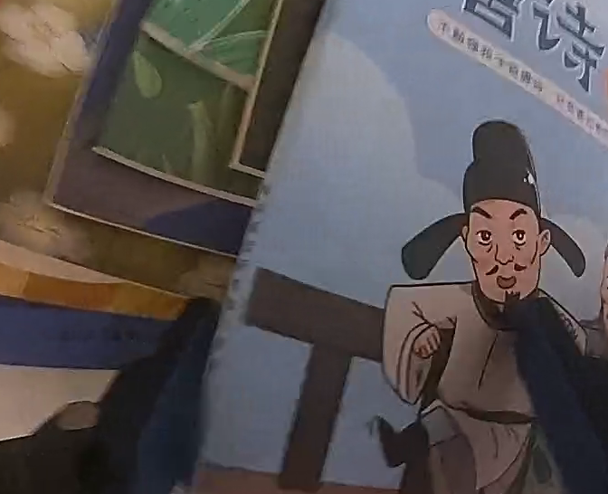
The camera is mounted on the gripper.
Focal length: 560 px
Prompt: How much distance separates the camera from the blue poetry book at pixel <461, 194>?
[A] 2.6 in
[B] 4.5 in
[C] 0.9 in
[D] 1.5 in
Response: [B] 4.5 in

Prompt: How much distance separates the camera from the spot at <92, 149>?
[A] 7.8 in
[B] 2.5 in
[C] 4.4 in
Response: [C] 4.4 in

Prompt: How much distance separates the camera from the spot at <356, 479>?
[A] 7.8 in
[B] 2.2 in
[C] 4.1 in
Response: [C] 4.1 in

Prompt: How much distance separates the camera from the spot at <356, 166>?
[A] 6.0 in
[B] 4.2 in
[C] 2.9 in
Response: [B] 4.2 in

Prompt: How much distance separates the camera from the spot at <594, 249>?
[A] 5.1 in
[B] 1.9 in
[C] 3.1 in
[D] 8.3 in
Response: [A] 5.1 in

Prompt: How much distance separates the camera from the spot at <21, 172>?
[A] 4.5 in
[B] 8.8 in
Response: [A] 4.5 in

